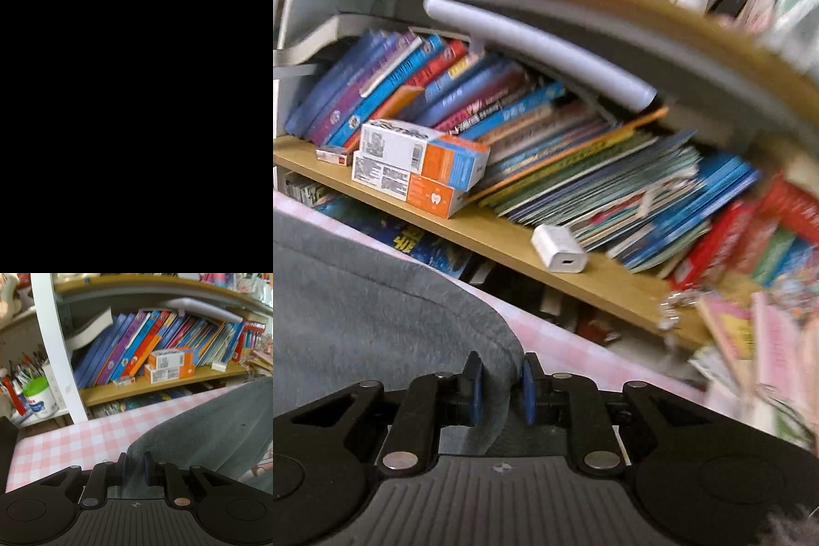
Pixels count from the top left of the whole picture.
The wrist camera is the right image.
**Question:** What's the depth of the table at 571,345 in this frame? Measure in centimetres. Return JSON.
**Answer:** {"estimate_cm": 33.2}

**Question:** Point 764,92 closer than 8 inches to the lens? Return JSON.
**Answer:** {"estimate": false}

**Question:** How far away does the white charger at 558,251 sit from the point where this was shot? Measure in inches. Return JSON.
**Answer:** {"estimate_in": 13.2}

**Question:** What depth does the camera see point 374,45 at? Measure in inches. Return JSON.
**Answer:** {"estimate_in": 12.9}

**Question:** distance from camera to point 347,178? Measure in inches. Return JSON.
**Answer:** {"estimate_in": 14.4}

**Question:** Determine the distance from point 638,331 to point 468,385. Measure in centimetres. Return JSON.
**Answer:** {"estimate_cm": 33.7}

